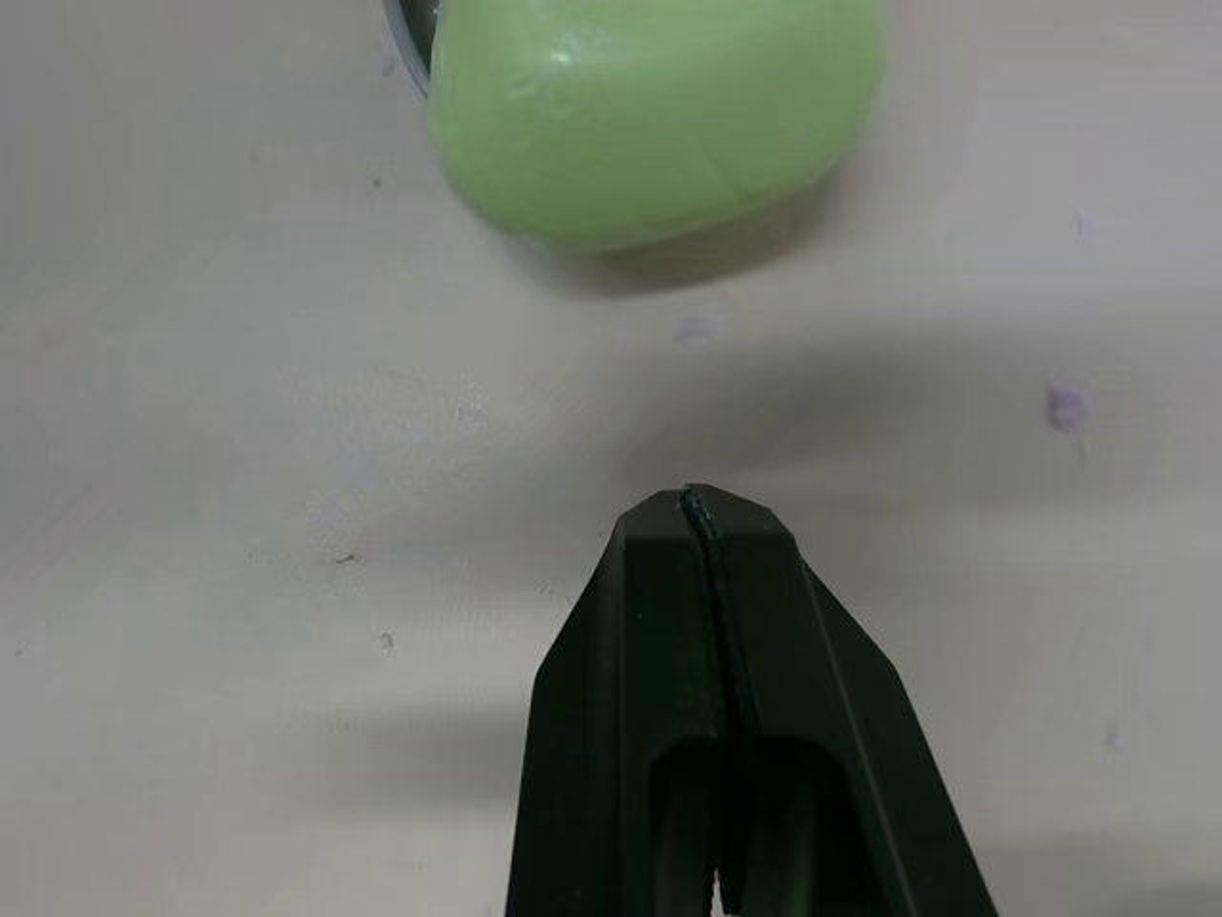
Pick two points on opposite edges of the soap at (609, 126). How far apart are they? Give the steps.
Real size ~ 4.7 cm
Edges: (432, 126), (860, 126)
Size in the image = 860 - 432 = 428 px
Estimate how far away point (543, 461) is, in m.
0.109
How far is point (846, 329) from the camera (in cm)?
10.7
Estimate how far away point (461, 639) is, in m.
0.107
